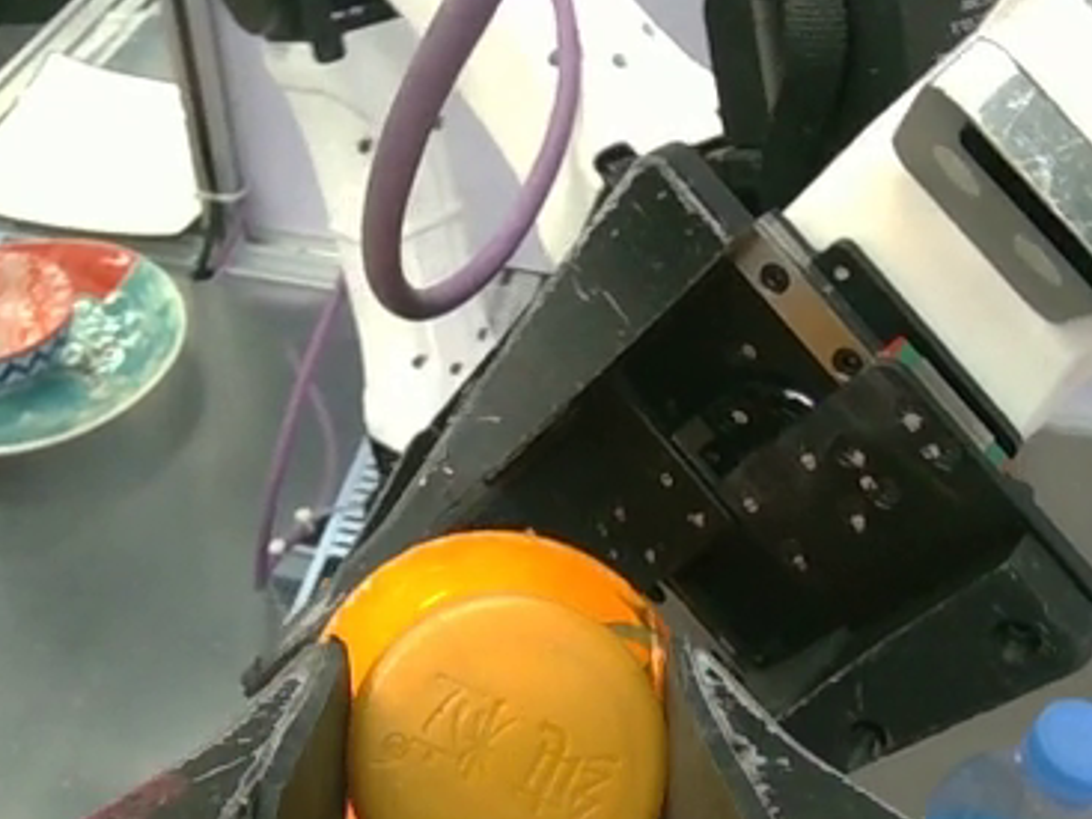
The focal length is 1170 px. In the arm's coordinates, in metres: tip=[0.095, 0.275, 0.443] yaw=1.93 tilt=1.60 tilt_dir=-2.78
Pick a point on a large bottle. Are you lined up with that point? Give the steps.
Large bottle: at (1025, 811)
Where the gripper would land if lowered vertically: (514, 674)
Error right in the image: about 0.195 m
Error up in the image: about 0.113 m (as if seen from straight overhead; perspective puts the point's pixel below the landing spot)
Image right, in the arm's axes = (cos(yaw), sin(yaw)) = (cos(1.93), sin(1.93)) = (-0.352, 0.936)
Image up, in the arm's axes = (-sin(yaw), cos(yaw)) = (-0.936, -0.352)
Move = error right * image right + error up * image up = 0.195 * (-0.352, 0.936) + 0.113 * (-0.936, -0.352) = (-0.174, 0.143) m
Goal = tip + move = (0.095, 0.275) + (-0.174, 0.143) = (-0.079, 0.418) m
Length of the move = sqrt((-0.174)^2 + 0.143^2) = 0.225 m
Lined up (within 0.02 m)? 0.225 >= 0.02, so no
